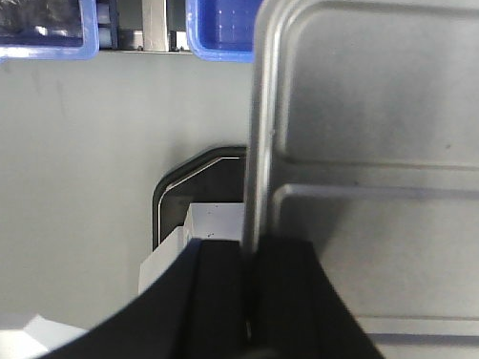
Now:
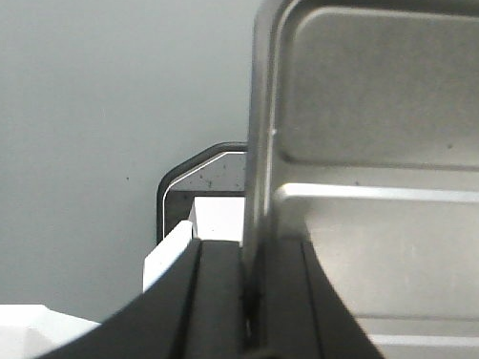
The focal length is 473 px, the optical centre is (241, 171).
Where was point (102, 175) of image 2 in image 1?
[97, 181]
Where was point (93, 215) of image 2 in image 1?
[88, 221]
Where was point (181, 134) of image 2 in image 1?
[175, 140]
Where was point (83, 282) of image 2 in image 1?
[78, 288]
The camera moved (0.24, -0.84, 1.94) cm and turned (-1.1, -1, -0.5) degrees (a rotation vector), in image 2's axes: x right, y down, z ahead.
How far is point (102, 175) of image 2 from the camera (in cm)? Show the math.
Same point in image 1: (97, 181)
Lens distortion: small
With the camera's turn undone = (97, 181) rotated by (1.1, 1, 0.5) degrees = (106, 171)
Disparity in x = 106 - 102 = 4 px, too small to triangulate
Depth by eye ≈ 96.6 cm
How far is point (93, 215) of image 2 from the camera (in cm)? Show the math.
Same point in image 1: (88, 221)
Lens distortion: small
With the camera's turn undone = (88, 221) rotated by (1.1, 1, 0.5) degrees = (97, 210)
Disparity in y = 210 - 215 = -5 px, too small to triangulate
Depth by eye ≈ 100.3 cm
